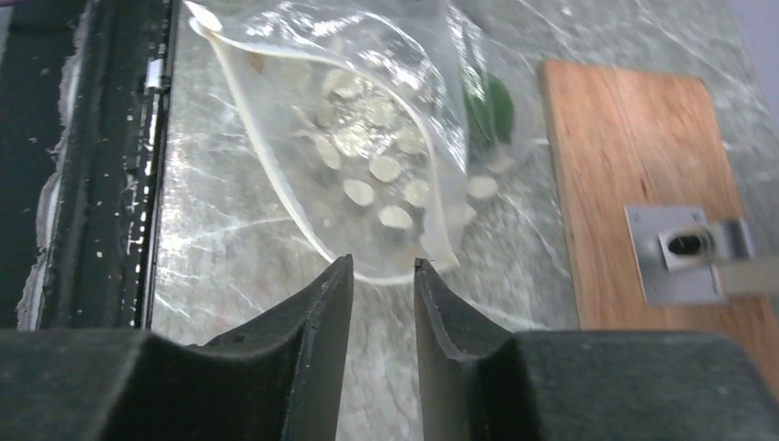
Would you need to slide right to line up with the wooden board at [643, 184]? yes
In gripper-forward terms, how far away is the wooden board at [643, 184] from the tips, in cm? Estimated 21.7 centimeters.
